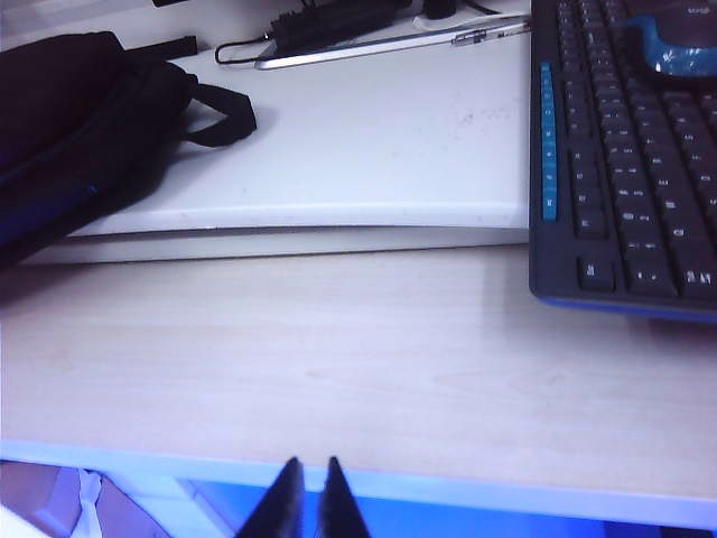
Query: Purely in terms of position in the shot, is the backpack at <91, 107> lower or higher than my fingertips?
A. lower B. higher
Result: B
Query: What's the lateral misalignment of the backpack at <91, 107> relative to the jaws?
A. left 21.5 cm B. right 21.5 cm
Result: A
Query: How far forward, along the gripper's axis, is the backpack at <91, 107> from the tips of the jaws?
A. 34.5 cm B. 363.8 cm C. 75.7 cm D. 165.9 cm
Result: A
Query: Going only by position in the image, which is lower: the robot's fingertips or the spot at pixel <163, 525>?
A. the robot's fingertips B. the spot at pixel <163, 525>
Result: B
